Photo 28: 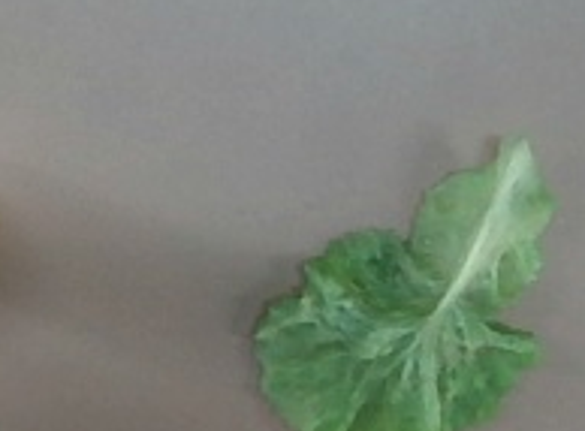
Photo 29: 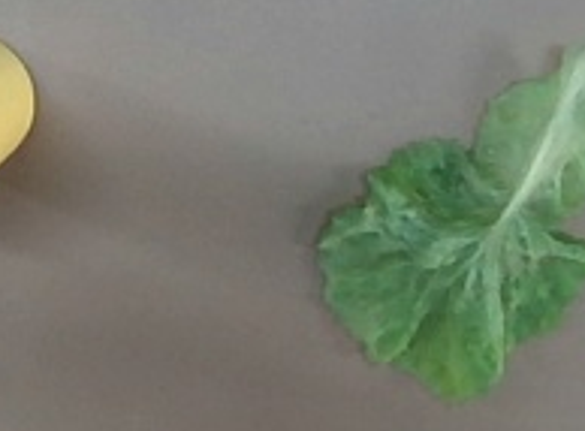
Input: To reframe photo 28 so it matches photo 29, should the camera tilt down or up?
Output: down
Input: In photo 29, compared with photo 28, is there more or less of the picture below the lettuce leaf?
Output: more
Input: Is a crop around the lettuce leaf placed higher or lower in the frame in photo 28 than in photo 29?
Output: lower
